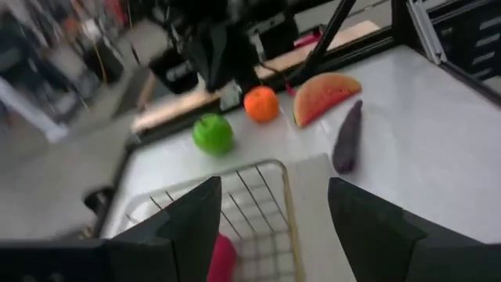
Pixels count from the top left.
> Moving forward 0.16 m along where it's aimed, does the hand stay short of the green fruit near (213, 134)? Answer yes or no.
Yes.
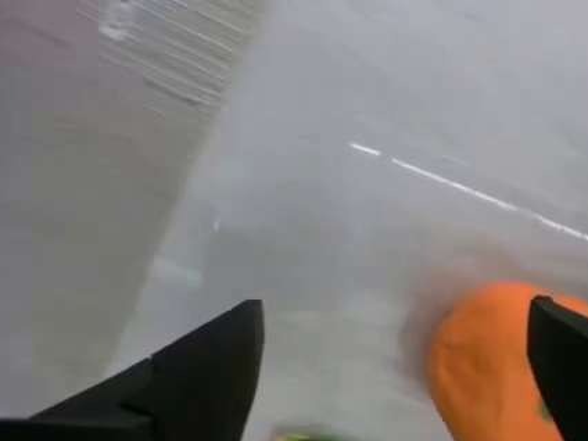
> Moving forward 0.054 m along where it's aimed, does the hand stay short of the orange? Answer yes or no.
No.
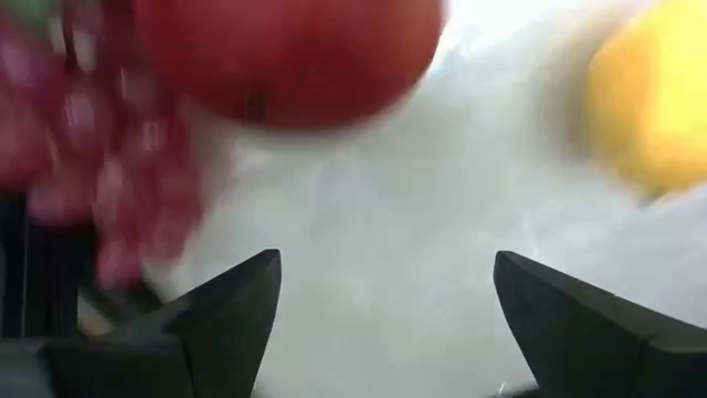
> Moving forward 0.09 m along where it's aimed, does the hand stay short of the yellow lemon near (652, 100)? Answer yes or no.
No.
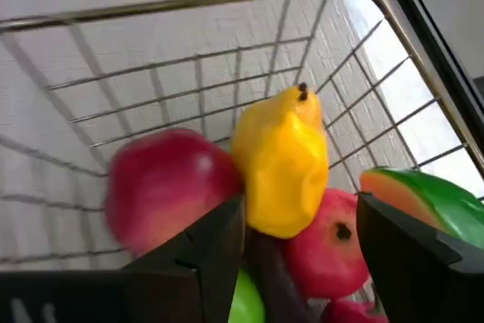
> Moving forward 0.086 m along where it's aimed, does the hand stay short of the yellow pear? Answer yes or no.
No.
